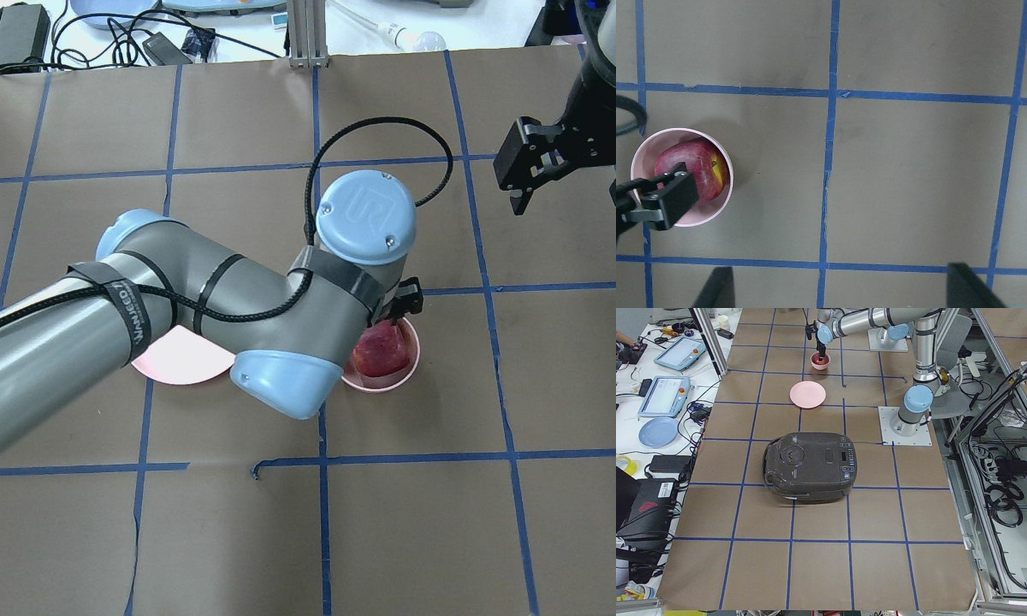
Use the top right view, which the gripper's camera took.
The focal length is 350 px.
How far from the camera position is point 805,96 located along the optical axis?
445mm

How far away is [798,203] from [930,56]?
254 millimetres

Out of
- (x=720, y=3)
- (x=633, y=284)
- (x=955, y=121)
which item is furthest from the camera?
(x=633, y=284)

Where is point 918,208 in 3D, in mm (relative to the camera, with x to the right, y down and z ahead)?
(130, 73, 478)

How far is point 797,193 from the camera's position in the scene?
18.48 inches

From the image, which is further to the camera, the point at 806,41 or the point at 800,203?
the point at 800,203

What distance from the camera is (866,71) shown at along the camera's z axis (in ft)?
1.447

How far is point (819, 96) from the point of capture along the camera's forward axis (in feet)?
1.461

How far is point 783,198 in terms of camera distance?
1.543 ft

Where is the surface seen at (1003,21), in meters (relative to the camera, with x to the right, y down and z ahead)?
(0.225, -0.164, 0.435)

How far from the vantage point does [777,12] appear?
424 mm

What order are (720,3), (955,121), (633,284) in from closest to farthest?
(720,3)
(955,121)
(633,284)

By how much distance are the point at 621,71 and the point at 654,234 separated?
219 mm

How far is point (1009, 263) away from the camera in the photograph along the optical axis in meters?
0.499

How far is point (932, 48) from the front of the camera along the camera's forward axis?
1.437 feet

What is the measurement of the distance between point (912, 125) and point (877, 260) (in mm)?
192

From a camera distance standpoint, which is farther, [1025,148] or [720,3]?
[1025,148]

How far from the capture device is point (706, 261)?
48.4 cm

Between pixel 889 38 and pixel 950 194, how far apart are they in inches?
8.67

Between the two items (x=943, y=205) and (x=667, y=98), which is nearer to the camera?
(x=667, y=98)

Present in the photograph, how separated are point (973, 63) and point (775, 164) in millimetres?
283

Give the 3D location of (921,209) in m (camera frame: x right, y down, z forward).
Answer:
(0.134, 0.074, 0.478)

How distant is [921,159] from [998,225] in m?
0.144
